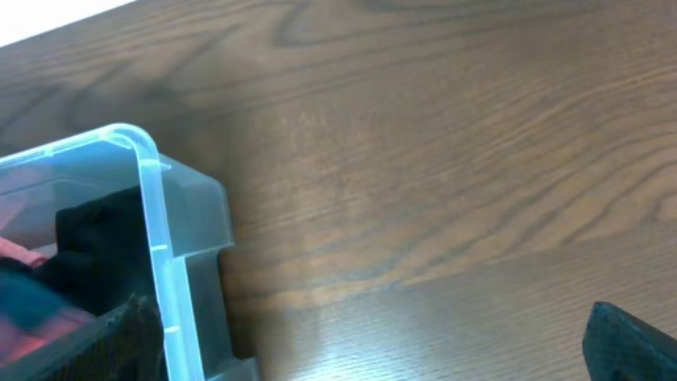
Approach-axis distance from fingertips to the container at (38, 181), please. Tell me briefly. 20.7 centimetres from the fingertips.
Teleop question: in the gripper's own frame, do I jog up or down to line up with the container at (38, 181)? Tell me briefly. Shift down.
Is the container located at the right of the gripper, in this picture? no
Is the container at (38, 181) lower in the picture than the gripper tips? No.
